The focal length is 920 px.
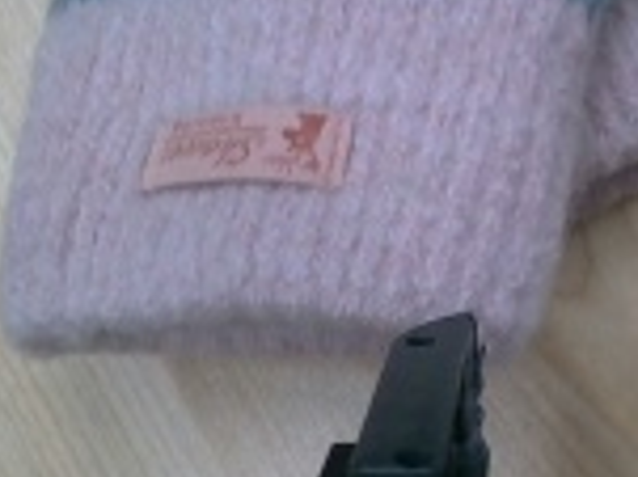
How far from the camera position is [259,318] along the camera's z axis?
0.12m

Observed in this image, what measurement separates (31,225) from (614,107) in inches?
3.27

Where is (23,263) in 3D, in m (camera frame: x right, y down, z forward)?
(-0.039, 0.004, 0.136)

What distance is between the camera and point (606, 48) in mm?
135

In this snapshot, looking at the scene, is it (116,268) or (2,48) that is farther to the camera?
(2,48)

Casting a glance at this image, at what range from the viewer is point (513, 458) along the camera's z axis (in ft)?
0.45

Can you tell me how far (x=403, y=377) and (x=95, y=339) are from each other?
0.06 meters

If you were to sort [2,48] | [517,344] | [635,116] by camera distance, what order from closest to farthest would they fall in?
[517,344], [635,116], [2,48]

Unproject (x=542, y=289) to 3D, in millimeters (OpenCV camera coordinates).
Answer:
(29, 6, 116)

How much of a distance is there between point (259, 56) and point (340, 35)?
11 mm

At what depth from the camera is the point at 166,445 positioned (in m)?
0.16

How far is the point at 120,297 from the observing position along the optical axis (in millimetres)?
128

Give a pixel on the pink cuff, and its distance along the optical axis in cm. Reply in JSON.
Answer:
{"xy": [285, 154], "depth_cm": 12.4}

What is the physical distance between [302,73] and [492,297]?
0.04m

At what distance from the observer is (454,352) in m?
0.09

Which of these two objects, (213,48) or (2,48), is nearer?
(213,48)

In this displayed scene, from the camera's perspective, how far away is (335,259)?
119 millimetres

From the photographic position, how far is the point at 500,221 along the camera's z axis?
0.379ft
